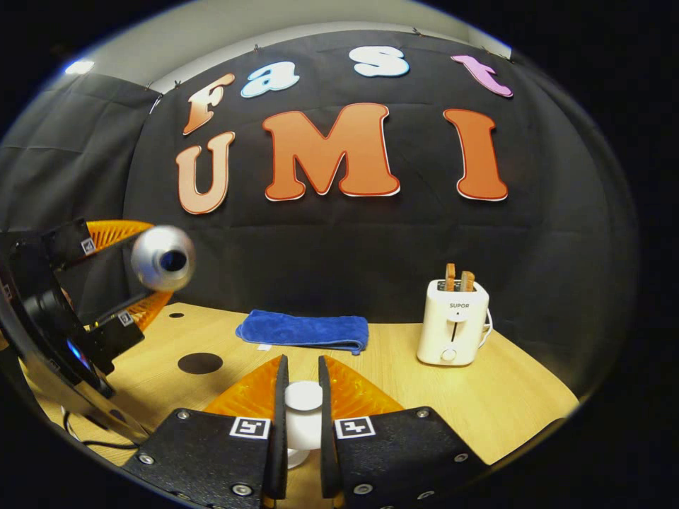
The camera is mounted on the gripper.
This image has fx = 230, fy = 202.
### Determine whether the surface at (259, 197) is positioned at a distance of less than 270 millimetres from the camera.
No

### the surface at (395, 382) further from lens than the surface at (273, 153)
No

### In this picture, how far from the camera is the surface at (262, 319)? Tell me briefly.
Roughly 527 millimetres from the viewpoint.

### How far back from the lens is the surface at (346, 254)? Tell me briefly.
That's 547 millimetres.

